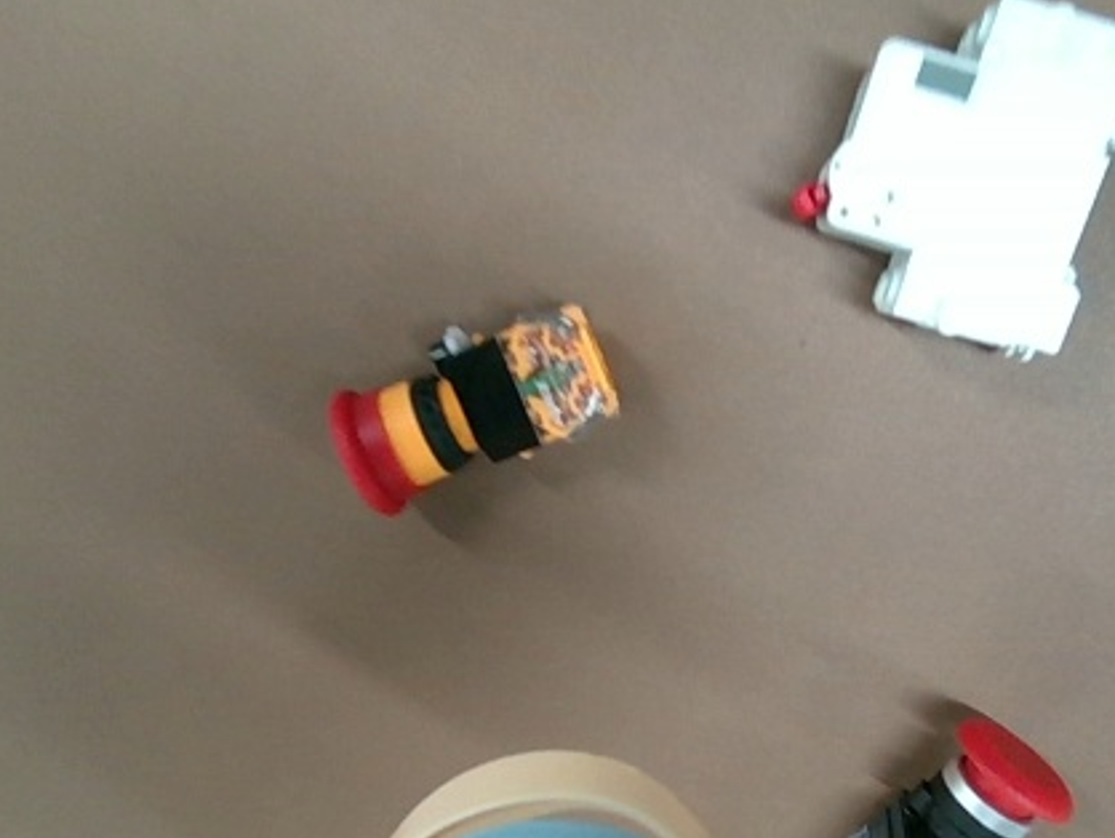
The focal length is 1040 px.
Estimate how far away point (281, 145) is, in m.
0.30
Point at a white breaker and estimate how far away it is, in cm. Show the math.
Position in the image: (972, 161)
Opposite edges: (856, 110), (1091, 204)
Size in pixels = sqrt((1091 - 856)^2 + (204 - 110)^2) = 253 px
True size: about 6.1 cm
Distance = focal length * true size / size in pixels = 1040 * 6.1 / 253 = 25.1 cm
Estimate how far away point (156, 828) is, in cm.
35.7
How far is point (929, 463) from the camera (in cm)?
30.0
